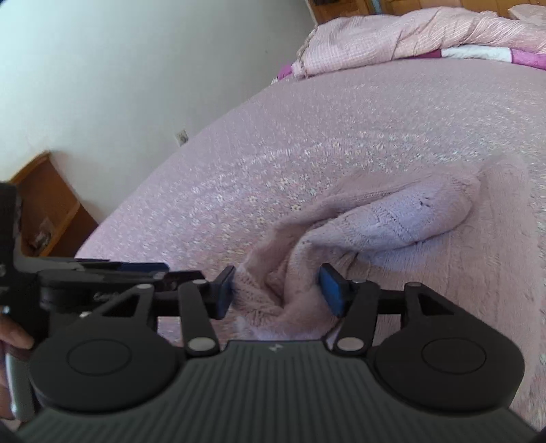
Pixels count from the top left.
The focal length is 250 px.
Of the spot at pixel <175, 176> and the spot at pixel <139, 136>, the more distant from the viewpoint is the spot at pixel <139, 136>.
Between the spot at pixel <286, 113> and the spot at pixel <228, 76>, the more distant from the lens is the spot at pixel <228, 76>.
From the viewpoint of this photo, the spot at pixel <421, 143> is 33.6 centimetres away.
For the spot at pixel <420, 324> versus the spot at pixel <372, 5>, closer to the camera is the spot at pixel <420, 324>.
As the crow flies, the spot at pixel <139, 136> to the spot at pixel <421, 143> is 194.4 centimetres.
